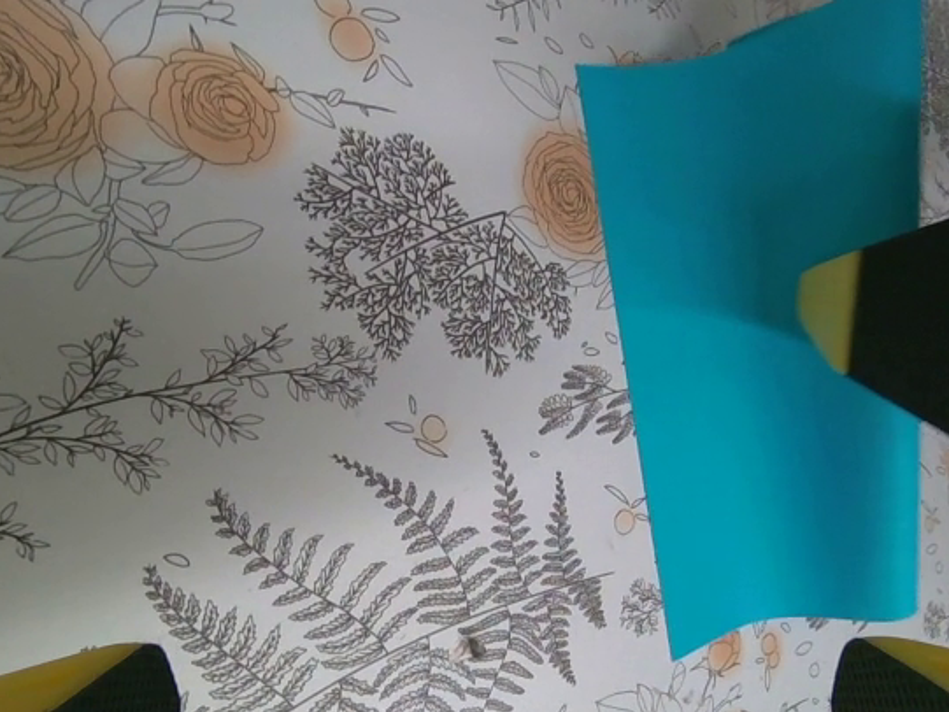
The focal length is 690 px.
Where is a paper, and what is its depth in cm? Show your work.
Position in the image: (753, 162)
Endpoints: (748, 38), (842, 616)
Apparent size = sqrt((842 - 748)**2 + (616 - 38)**2) = 586 px
Real size ~ 20.2 cm
Depth = focal length * real size / apparent size = 690 * 20.2 / 586 = 23.8 cm
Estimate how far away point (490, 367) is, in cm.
19.1
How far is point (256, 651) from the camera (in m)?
0.149
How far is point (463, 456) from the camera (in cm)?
18.4
